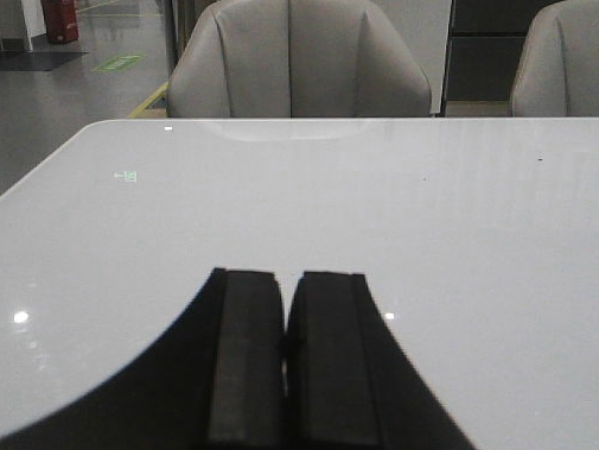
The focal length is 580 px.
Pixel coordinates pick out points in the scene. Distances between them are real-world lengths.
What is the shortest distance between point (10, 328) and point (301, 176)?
364mm

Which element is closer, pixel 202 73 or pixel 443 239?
pixel 443 239

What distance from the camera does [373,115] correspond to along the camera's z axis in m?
1.095

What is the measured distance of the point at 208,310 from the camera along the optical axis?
10.0cm

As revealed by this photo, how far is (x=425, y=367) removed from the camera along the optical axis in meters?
0.385

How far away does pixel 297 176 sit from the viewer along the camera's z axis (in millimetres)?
693

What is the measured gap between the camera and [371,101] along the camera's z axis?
1.092m

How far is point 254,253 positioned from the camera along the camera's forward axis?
52.4cm

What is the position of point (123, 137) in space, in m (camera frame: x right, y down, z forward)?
(-0.256, -0.128, 0.837)

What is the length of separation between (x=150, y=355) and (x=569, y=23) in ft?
3.626

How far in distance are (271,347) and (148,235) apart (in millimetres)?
486

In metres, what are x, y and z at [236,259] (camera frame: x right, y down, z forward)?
(-0.055, 0.030, 0.513)

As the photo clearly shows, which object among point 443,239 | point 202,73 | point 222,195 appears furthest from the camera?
point 202,73

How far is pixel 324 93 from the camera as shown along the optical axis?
1.129 m

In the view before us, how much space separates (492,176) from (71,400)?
0.512 metres

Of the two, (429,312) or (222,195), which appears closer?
(429,312)

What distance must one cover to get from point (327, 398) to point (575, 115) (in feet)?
3.539

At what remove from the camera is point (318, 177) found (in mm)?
688

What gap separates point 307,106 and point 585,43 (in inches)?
19.87

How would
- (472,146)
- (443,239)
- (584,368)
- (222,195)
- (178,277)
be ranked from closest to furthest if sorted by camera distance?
(584,368), (178,277), (443,239), (222,195), (472,146)

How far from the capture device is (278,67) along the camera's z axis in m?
1.129

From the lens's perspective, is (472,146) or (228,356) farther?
(472,146)

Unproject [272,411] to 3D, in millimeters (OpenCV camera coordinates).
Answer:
(-4, 25, 79)
